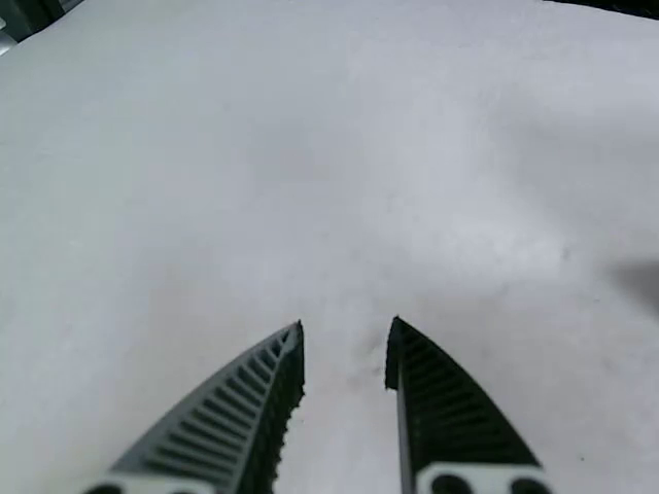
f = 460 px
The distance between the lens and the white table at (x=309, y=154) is 28.9cm.
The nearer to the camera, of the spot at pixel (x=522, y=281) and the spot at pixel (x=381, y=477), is the spot at pixel (x=381, y=477).
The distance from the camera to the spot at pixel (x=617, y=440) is 18.3cm.
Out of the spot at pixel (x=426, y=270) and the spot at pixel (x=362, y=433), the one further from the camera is the spot at pixel (x=426, y=270).
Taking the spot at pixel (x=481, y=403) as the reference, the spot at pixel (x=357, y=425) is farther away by 9.9cm.
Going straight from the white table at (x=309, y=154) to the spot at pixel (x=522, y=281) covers 14.4cm.
